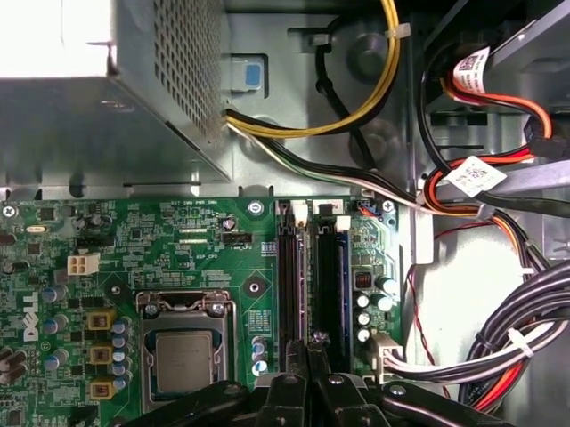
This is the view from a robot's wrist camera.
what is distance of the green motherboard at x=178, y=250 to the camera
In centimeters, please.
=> Looks like 19.2 cm.
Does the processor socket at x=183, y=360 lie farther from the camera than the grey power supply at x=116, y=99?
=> Yes.
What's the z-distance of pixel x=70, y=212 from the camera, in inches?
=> I'd estimate 7.5 in.
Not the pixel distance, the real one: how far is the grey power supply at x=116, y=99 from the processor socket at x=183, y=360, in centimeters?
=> Around 15.9 cm.
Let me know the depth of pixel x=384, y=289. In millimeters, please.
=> Pixel x=384, y=289 sits about 188 mm away.
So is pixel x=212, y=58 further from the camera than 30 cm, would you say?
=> No.
